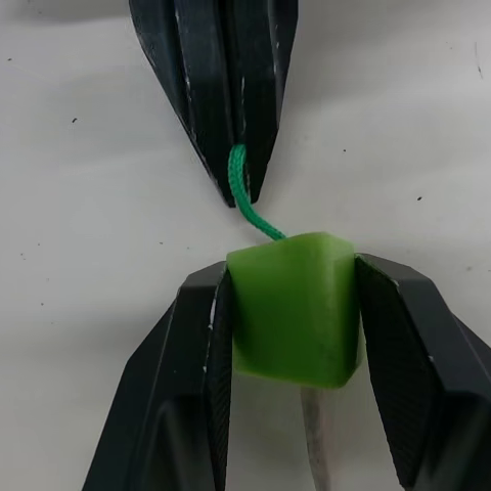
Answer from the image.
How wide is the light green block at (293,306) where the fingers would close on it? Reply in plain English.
0.027 m wide.
